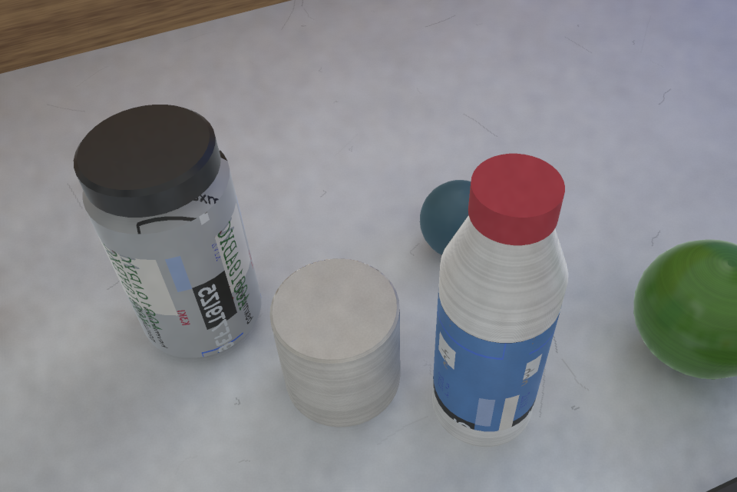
Operator: How wide is the bottle, for grasping purposes?
Robot: 2 inches
Operator: What's the grasp width for the jar?
Robot: 2 inches
Operator: For the log: distance between the bottle seen at <499, 300> and the jar seen at <171, 227>?
Robot: 5 inches
Operator: Tell me how long the cylinder is, end to end.
Robot: 3 inches
Operator: How broad is the cylinder?
Robot: 2 inches
Operator: What is the longest measurement of the jar?
Robot: 5 inches
